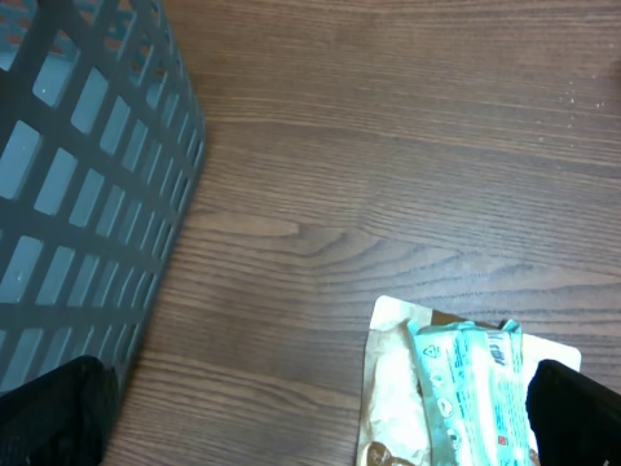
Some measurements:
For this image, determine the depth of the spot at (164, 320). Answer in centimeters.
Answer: approximately 34.1 centimeters
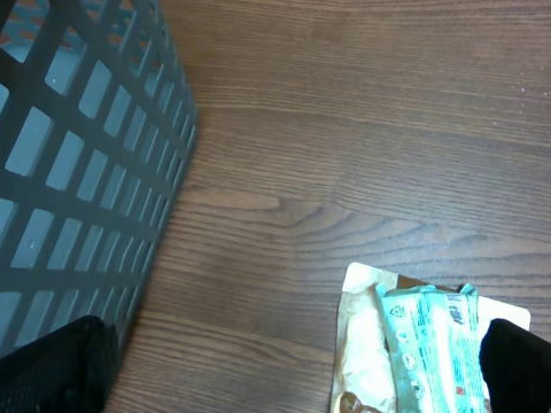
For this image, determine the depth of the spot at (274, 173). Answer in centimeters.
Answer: approximately 35.7 centimeters
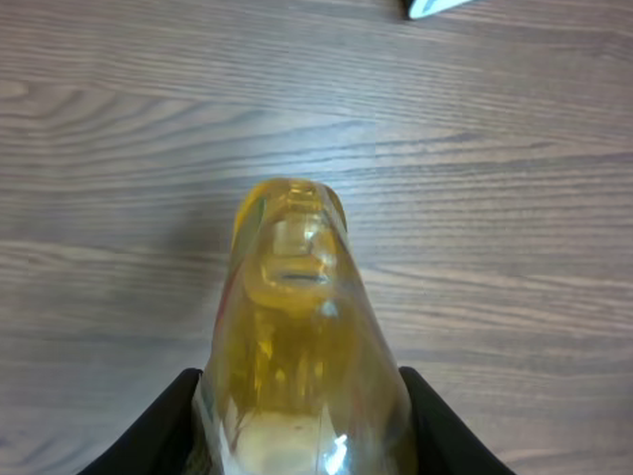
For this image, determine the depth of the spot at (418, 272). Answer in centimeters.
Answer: approximately 39.2 centimeters
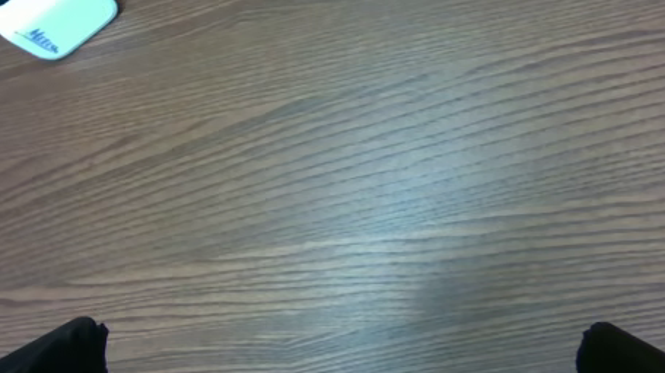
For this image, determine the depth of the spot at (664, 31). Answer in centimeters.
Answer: approximately 34.4 centimeters
